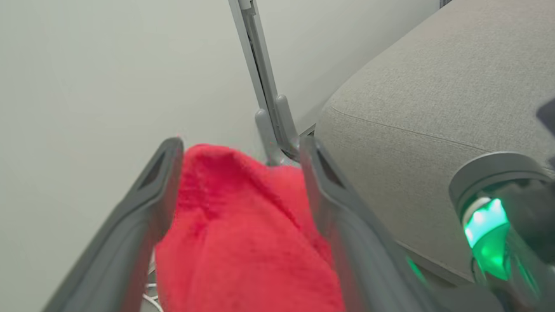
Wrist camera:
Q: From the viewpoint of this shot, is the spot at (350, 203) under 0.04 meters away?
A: no
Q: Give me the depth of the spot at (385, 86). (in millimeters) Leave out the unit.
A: 527
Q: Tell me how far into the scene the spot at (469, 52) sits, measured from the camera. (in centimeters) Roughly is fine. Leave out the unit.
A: 52
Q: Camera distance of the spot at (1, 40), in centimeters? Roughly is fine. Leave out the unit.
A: 39
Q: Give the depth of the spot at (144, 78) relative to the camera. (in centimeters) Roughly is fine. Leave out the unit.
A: 56
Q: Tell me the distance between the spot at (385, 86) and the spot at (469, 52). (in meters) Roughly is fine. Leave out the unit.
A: 0.15
